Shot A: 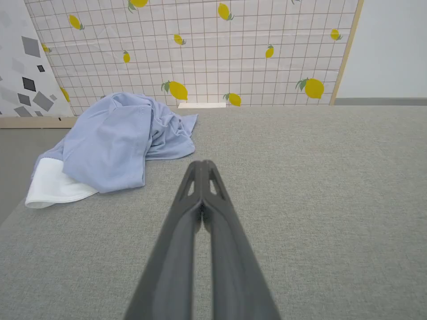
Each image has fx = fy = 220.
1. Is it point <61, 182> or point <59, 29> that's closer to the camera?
Point <61, 182>
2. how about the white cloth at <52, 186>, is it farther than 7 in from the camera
Yes
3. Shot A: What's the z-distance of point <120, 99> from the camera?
13.5 in
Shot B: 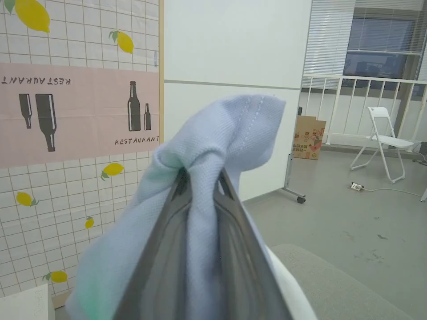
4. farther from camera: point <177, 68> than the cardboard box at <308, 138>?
No
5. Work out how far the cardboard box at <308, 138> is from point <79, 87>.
103.4 in
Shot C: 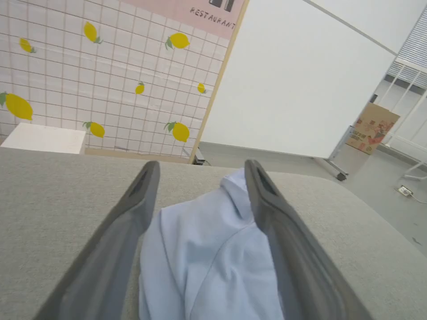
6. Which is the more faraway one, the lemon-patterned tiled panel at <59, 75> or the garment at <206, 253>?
The lemon-patterned tiled panel
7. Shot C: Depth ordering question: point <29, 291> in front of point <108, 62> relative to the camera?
Yes
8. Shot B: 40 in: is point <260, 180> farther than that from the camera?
Yes
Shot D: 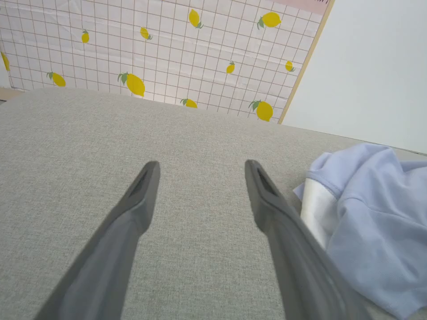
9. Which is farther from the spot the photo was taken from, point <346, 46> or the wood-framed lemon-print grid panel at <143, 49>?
Point <346, 46>
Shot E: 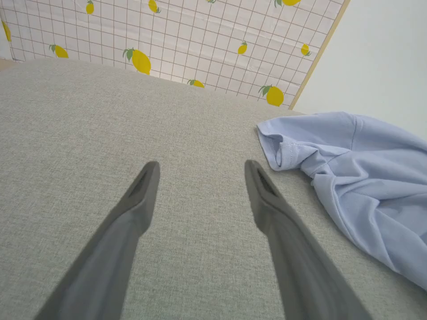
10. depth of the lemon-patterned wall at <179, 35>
31.4 in
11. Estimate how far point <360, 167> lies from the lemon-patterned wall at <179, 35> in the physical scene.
30.9 in
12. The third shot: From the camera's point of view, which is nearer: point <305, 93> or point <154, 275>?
Point <154, 275>
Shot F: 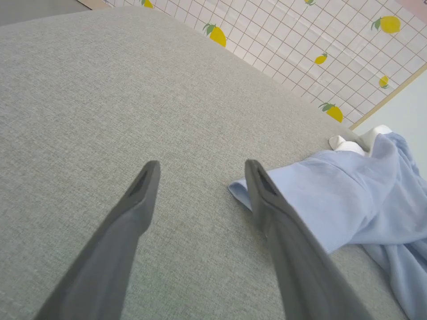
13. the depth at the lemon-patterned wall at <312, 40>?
31.3 in
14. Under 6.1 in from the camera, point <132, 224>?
Yes
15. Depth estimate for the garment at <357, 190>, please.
8.6 in
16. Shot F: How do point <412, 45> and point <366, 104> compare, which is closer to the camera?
Point <412, 45>
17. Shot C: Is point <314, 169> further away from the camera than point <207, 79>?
Yes
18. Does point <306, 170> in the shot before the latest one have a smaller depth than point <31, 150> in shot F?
No
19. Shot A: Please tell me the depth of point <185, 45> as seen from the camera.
32.9 in
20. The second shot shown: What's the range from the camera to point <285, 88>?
57.4 in
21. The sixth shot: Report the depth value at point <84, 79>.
8.0 in
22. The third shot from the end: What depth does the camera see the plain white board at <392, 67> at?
40.6 in
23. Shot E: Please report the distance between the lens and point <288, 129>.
12.7 in
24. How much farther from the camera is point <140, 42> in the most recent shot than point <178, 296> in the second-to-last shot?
5.5 in
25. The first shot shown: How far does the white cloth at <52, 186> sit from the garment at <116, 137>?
4.2 in
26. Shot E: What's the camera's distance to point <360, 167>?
9.8 in
